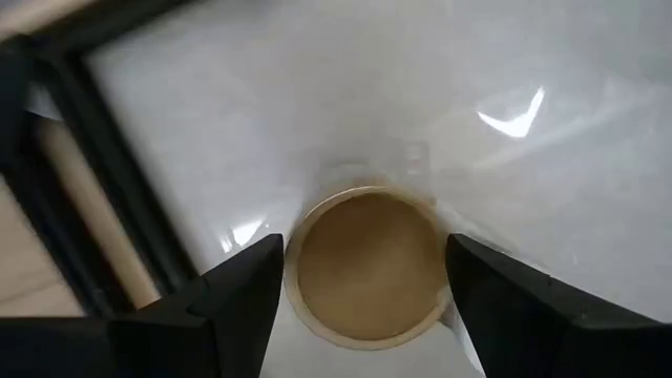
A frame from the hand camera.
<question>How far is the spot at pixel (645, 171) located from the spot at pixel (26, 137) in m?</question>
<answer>0.392m</answer>
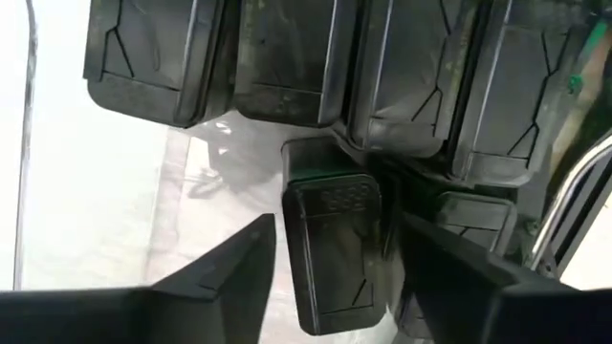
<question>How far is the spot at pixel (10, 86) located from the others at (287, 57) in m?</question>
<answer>0.167m</answer>
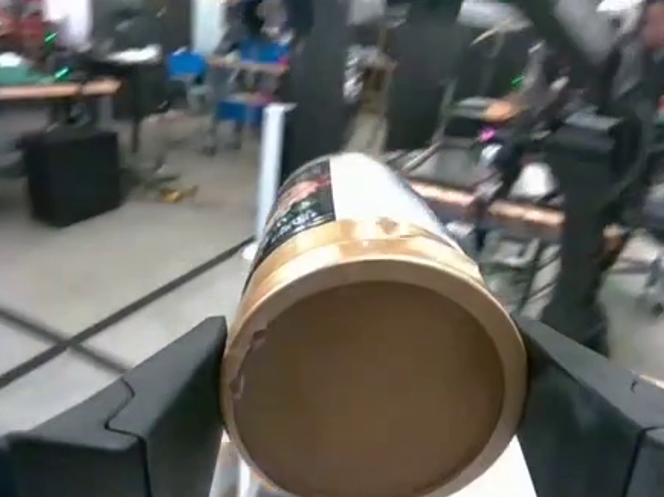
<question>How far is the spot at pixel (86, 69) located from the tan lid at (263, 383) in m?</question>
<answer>4.360m</answer>
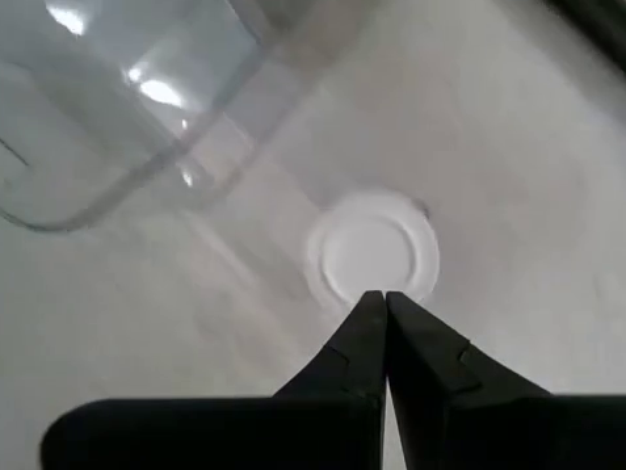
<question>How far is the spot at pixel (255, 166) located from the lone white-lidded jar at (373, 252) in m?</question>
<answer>0.138m</answer>
